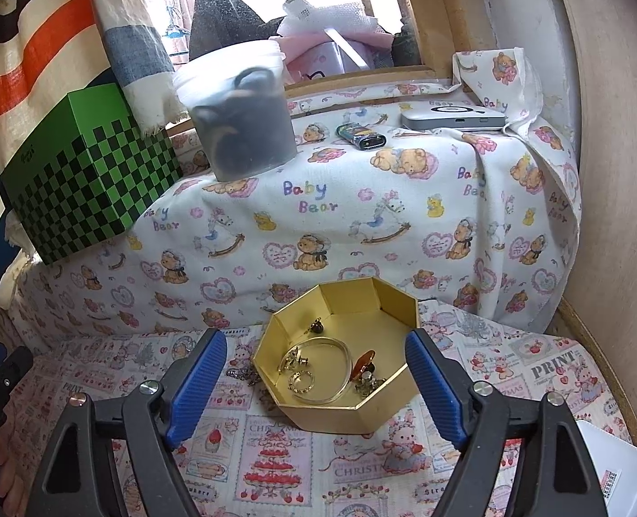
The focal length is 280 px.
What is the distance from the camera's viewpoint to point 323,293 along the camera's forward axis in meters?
0.249

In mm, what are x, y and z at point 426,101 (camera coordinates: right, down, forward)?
(120, -174, 253)

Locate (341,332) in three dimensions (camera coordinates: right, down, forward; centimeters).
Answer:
(2.1, 6.6, 24.1)

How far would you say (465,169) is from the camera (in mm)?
183

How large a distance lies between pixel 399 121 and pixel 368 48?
0.550 ft

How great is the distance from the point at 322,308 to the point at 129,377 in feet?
0.772

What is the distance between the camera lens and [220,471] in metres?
0.147

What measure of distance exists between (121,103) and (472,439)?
0.322 metres

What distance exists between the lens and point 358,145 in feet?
0.653

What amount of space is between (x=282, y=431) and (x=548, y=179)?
0.305 meters

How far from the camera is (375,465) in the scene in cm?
13.6

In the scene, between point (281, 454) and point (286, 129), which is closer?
point (281, 454)

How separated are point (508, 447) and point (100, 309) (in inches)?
17.73

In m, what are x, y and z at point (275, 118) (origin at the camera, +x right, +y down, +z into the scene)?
(-0.034, -0.111, 0.197)

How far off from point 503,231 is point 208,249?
25.2 cm

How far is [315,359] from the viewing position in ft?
0.727

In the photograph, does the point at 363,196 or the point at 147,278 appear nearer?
the point at 363,196

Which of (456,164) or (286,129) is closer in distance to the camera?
(456,164)

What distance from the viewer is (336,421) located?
0.484 feet

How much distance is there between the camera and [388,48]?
0.309 meters

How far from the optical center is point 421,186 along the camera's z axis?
0.622 ft
